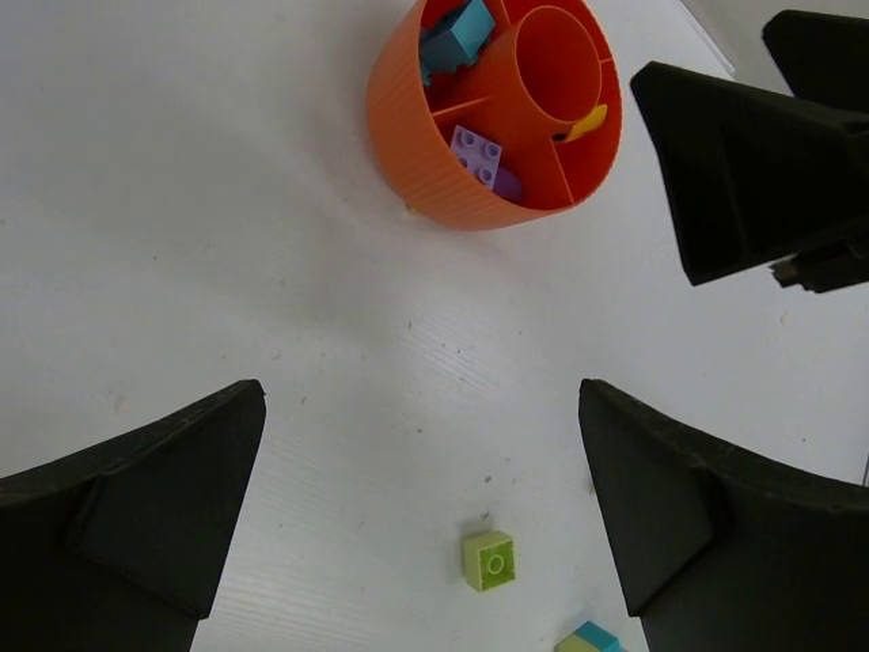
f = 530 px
Of the orange-red dish at (408, 150) and the lime green brick at (489, 560), the one in front from the camera's view is the orange-red dish.
The true width of the lime green brick at (489, 560) is 0.037 m.
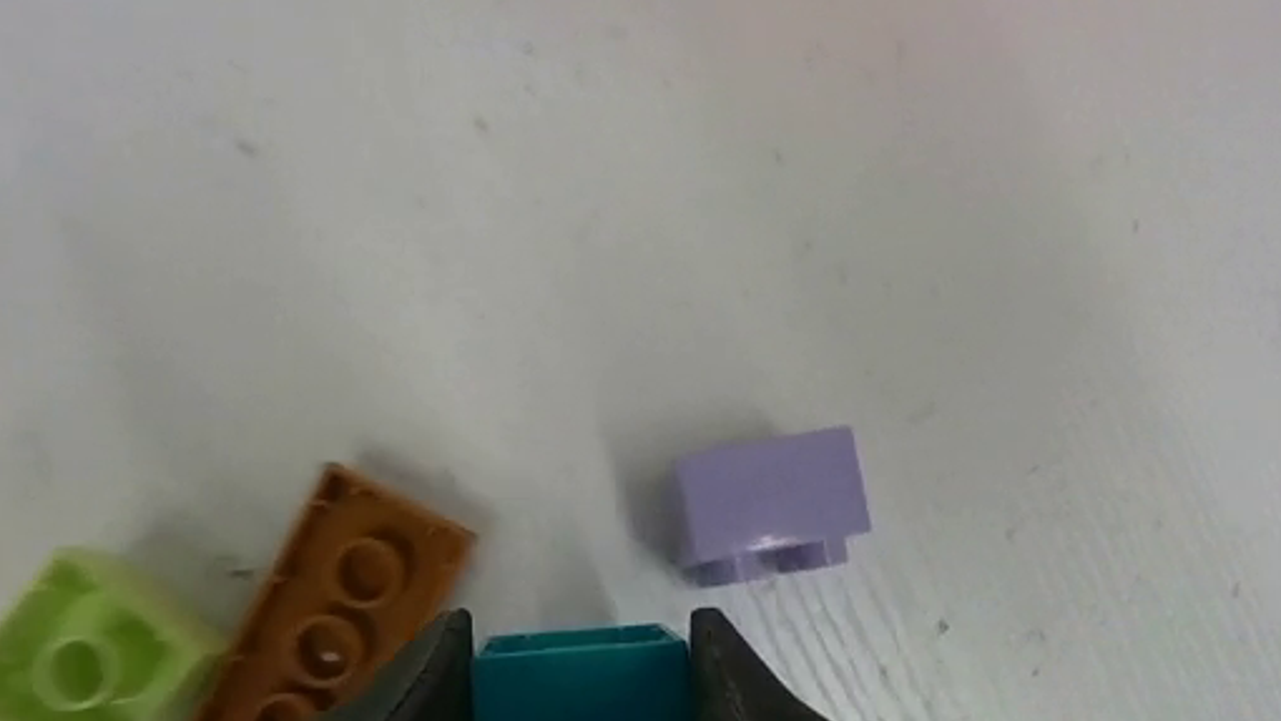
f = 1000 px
Of the cyan brick at (581, 707) and the brown brick at (327, 621), the one in front from the camera's view is the cyan brick.
The true width of the purple brick at (767, 503) is 0.033 m.
